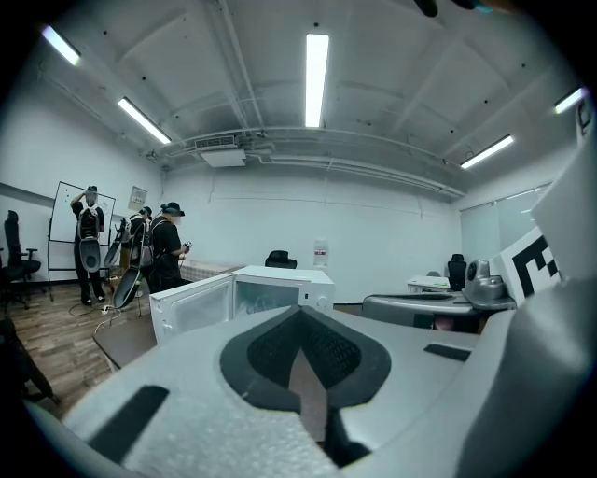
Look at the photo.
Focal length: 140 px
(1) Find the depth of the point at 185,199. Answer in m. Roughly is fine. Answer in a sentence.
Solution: Along the camera's viewing axis, the point at 185,199 is 2.9 meters out.
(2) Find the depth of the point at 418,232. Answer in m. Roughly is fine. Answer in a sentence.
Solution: Along the camera's viewing axis, the point at 418,232 is 2.7 meters out.
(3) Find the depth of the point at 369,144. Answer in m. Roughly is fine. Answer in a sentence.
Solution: Along the camera's viewing axis, the point at 369,144 is 2.3 meters out.
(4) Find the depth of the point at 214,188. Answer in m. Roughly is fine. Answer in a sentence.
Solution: Along the camera's viewing axis, the point at 214,188 is 2.9 meters out.
